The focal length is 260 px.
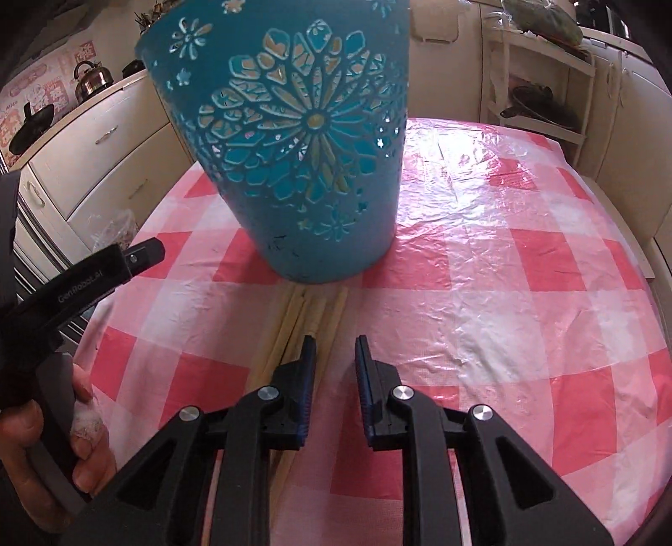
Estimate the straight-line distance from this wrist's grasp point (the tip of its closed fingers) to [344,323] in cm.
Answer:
2.0

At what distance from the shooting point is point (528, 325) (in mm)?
121

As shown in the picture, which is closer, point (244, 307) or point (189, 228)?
point (244, 307)

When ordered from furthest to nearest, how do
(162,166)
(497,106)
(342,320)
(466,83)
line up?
(162,166) > (466,83) > (497,106) > (342,320)

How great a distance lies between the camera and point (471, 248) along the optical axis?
161 mm

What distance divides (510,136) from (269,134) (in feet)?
1.13

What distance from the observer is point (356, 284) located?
0.16 metres

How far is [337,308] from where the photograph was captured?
15.0cm

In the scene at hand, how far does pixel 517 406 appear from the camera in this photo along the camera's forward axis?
97 mm

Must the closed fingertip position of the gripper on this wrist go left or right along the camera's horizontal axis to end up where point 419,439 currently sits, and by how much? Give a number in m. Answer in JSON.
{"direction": "right", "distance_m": 0.022}

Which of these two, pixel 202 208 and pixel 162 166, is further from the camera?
pixel 162 166

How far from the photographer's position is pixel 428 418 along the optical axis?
66 millimetres

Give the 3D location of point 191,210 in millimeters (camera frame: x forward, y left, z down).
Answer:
(241, 157, -76)

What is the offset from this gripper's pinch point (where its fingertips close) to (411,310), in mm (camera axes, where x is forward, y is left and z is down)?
(13, -42, -20)

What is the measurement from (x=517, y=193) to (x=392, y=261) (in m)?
0.15

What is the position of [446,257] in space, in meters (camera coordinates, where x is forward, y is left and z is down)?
(0.160, -0.072, -0.015)

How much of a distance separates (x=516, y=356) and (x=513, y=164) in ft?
0.73

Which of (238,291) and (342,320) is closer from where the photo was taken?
(342,320)

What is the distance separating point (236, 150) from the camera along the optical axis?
0.278ft

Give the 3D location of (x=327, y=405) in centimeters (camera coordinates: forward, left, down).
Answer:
(11.7, 0.5, 6.2)

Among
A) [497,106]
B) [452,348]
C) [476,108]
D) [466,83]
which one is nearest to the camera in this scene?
[452,348]

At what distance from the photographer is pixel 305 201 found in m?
0.11

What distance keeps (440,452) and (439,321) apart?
90mm

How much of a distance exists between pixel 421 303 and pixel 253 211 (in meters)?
0.10

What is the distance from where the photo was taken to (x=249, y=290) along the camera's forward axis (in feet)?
0.55

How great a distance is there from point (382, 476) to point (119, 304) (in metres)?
0.25

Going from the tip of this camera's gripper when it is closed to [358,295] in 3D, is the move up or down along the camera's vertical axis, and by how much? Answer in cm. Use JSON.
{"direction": "up", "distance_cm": 2.8}
